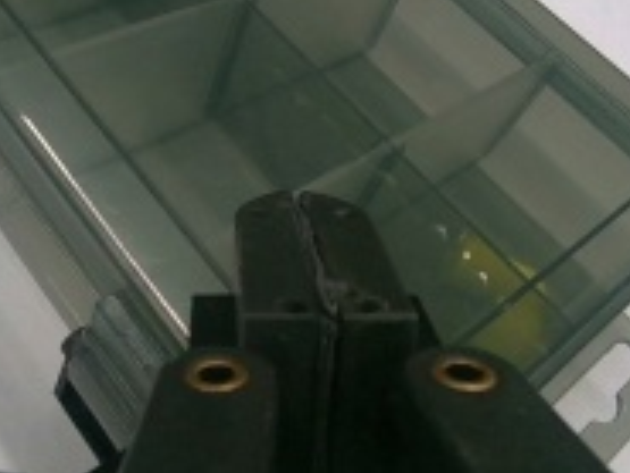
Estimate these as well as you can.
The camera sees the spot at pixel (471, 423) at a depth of 3 inches.
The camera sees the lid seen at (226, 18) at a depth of 6 inches.
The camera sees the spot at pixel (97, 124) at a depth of 5 inches.
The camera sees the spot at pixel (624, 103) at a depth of 7 inches.
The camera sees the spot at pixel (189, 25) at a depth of 6 inches.
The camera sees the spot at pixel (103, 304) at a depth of 4 inches.
